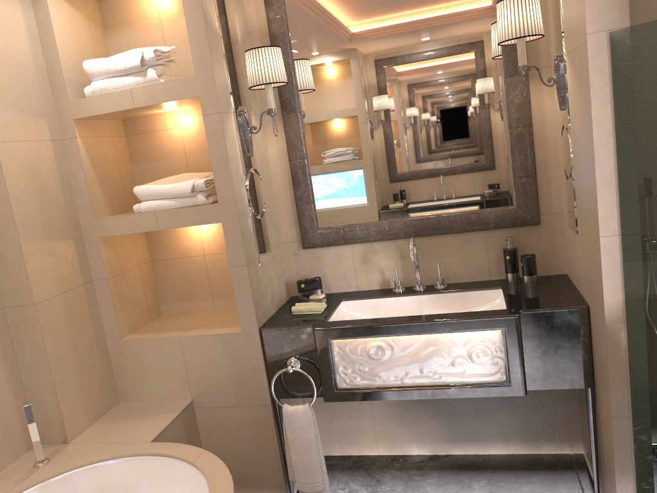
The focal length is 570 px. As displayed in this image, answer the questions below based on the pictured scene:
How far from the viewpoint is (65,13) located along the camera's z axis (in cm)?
249

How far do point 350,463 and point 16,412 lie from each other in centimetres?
155

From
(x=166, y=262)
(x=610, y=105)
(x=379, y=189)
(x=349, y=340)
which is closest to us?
(x=610, y=105)

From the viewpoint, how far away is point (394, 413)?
285 centimetres

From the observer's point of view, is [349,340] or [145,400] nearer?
[349,340]

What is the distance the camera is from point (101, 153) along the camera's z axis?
2632 mm

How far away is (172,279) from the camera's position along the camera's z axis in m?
2.94

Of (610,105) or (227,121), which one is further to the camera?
(227,121)

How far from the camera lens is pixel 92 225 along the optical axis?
2548 mm

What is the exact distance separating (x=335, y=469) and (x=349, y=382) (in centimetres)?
71

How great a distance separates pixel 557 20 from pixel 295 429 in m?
1.94

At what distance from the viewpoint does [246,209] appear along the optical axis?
247cm

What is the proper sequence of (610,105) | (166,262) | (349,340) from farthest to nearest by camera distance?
(166,262)
(349,340)
(610,105)

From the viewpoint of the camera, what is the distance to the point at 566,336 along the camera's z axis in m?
2.17

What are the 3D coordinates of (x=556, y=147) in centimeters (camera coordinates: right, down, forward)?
(101, -44, 251)

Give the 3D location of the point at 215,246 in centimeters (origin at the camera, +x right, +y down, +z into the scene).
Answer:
(-56, 0, 284)

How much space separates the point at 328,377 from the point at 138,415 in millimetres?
882

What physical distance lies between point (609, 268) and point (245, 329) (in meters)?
1.45

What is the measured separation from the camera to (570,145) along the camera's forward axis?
7.14 feet

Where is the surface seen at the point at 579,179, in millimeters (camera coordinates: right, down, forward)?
(918, -245, 2078)

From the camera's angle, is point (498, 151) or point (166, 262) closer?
point (498, 151)

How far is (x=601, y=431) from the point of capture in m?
2.16

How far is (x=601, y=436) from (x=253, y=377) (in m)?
1.42
